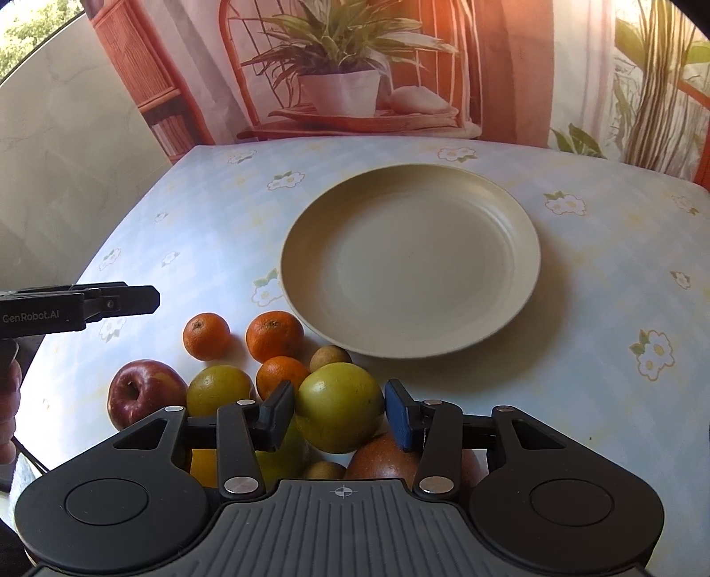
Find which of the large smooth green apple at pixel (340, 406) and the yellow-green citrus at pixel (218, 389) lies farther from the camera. yellow-green citrus
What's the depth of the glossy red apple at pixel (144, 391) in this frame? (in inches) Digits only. 7.1
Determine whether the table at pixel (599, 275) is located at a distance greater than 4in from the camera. Yes.
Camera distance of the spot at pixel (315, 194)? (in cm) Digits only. 33.9
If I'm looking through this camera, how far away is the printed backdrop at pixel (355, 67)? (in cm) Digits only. 40.1
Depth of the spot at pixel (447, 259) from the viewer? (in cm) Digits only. 24.2
